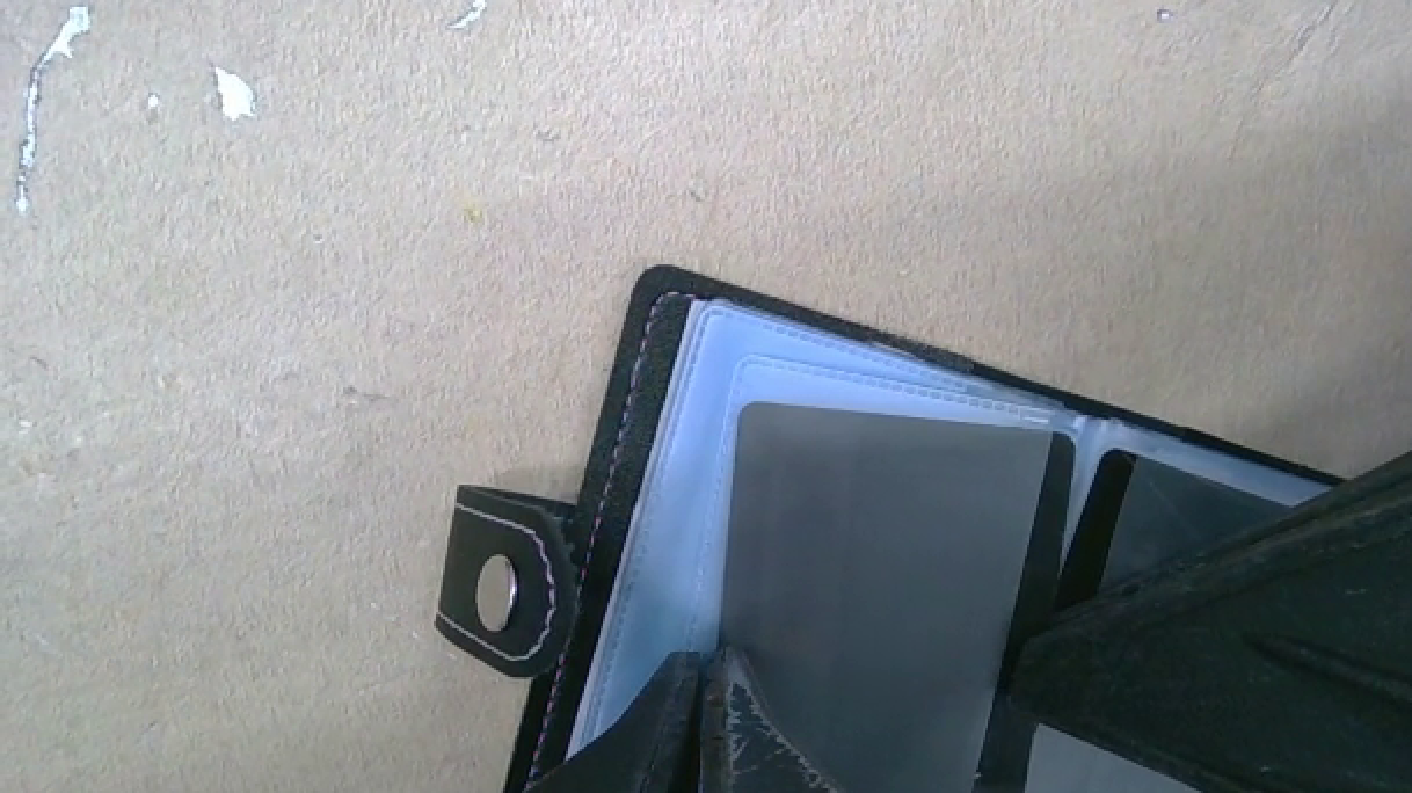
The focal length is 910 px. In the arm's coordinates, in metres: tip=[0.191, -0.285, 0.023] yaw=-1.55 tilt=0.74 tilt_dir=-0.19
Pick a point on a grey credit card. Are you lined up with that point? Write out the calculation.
Grey credit card: pixel (893, 543)
Where the gripper would land if it went straight down: (695, 654)
Error right in the image: about 0.032 m
Error up in the image: about 0.020 m
Image right, in the arm's axes = (cos(yaw), sin(yaw)) = (cos(-1.55), sin(-1.55)) = (0.021, -1.000)
Image up, in the arm's axes = (-sin(yaw), cos(yaw)) = (1.000, 0.021)
Move = error right * image right + error up * image up = 0.032 * (0.021, -1.000) + 0.020 * (1.000, 0.021) = (0.021, -0.032) m
Goal = tip + move = (0.191, -0.285) + (0.021, -0.032) = (0.212, -0.317) m
Length of the move = sqrt(0.021^2 + (-0.032)^2) = 0.038 m
Lined up (within 0.02 m)? 0.038 >= 0.02, so no
